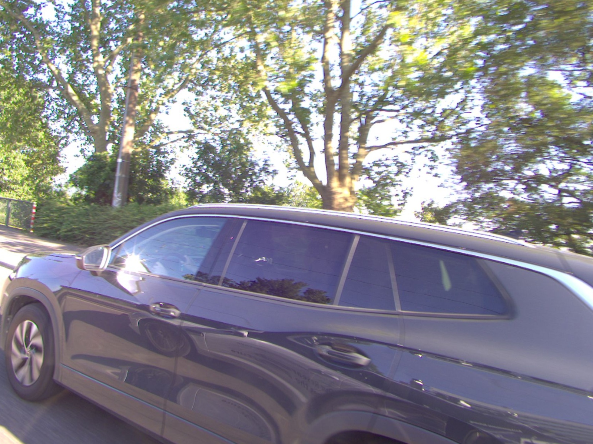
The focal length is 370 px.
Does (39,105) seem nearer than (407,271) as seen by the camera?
No

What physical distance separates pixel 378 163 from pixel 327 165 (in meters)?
5.44

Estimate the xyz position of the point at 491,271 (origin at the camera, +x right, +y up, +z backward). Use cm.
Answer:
(82, -20, -159)

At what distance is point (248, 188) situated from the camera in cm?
1385

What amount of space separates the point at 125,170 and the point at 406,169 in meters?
11.0

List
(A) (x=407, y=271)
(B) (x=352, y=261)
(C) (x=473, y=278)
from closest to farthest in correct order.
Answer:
(C) (x=473, y=278), (B) (x=352, y=261), (A) (x=407, y=271)

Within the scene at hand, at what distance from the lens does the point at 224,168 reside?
12.7m

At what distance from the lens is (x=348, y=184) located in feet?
36.7

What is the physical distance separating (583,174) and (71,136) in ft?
88.3

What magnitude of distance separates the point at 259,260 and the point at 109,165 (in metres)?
12.4

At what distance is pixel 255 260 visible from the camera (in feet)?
11.9

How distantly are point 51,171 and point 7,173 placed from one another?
27642mm

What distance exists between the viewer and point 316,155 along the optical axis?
13699 mm

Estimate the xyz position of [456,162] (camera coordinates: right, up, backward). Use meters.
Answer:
(3.89, 1.38, -9.18)

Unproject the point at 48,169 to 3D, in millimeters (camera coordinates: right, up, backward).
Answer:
(-14647, 2997, -20876)

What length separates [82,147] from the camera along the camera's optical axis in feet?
74.7

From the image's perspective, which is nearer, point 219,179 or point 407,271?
point 407,271

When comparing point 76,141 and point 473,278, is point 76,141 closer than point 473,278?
No

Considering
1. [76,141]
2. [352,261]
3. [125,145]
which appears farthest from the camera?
[76,141]

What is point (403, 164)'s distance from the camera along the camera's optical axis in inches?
513

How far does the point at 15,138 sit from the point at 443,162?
839 inches

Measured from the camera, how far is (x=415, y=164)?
48.6 feet

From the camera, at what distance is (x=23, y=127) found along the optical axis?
18.1 meters
